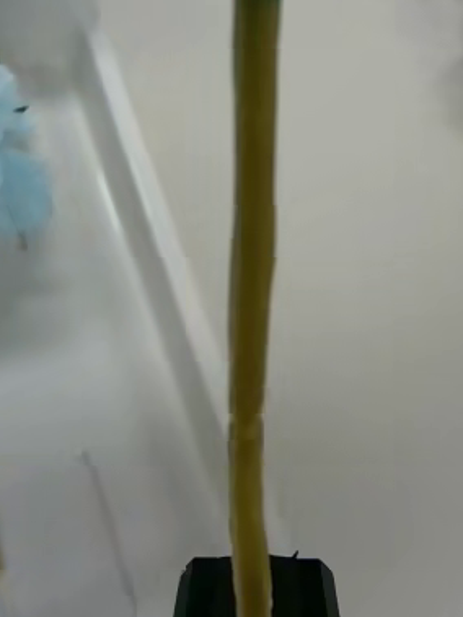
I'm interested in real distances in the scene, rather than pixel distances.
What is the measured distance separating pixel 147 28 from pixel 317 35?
0.132 m

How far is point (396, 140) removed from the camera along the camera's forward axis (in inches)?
18.05

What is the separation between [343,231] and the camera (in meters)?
0.415

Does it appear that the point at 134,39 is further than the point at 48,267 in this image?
Yes

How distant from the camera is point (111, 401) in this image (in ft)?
1.058

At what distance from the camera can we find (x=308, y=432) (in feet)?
1.204

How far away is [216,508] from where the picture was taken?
32.6 centimetres

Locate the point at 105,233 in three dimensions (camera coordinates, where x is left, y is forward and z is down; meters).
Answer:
(0.067, 0.344, -0.041)

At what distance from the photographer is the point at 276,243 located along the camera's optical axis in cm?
39.4

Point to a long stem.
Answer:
[255,225]

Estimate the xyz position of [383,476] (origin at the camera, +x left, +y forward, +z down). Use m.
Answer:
(-0.089, 0.377, 0.097)

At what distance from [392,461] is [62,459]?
0.190 metres

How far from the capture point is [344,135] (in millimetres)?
440

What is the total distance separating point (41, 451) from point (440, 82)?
0.405 m

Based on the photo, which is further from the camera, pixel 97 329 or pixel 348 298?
pixel 348 298

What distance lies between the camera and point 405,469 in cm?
38.3

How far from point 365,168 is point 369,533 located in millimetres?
237

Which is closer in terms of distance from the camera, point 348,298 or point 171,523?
point 171,523
